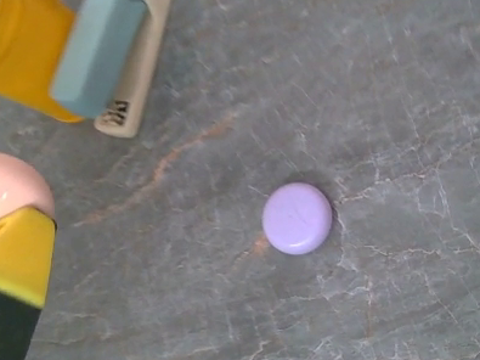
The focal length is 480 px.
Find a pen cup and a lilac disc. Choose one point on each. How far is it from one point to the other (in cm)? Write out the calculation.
Pen cup: pixel (11, 61), depth: about 34.3 cm
Lilac disc: pixel (297, 218), depth: about 31.9 cm
Offset across the image: about 23.7 cm
Depth offset = 34.3 - 31.9 = 2.4 cm
Distance = sqrt(offset across the image^2 + depth offset^2) = sqrt(23.7^2 + 2.4^2) = 23.8 cm
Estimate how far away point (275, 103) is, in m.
0.360
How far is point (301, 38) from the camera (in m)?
0.358
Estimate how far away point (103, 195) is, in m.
0.411
